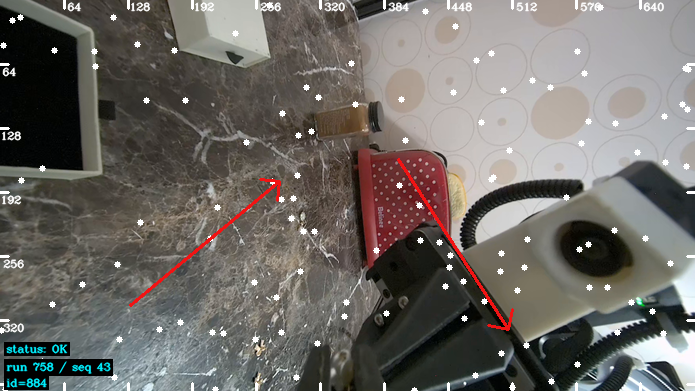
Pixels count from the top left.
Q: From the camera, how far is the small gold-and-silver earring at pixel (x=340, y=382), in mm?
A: 89mm.
